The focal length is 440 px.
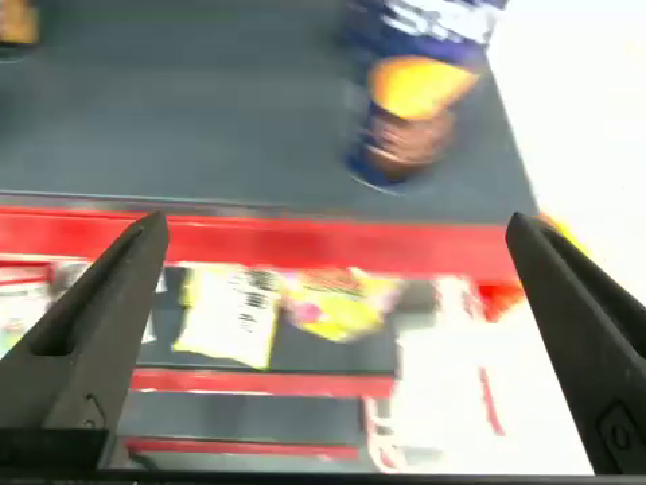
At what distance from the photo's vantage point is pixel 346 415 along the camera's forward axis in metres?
1.01

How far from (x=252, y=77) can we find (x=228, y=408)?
0.83 meters

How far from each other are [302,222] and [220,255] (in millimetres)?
61

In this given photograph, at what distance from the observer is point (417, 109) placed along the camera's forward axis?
237 millimetres

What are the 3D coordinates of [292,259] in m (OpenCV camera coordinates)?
(-0.022, 0.012, 0.302)

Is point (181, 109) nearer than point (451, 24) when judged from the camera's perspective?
No

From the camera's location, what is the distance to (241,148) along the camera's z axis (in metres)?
0.31

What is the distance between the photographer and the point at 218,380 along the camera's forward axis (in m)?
0.65

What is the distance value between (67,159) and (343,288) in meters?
0.38

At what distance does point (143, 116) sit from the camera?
1.054 ft

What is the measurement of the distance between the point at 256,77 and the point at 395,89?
0.529 ft

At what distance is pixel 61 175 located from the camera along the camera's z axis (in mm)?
287

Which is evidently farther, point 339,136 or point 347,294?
point 347,294

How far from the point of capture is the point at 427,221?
290mm

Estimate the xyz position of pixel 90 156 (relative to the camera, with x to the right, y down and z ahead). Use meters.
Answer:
(-0.161, -0.059, 0.297)

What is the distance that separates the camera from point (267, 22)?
394 millimetres

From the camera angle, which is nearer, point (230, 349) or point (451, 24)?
point (451, 24)

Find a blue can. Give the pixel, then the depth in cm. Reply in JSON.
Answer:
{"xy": [419, 115], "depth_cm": 24.0}
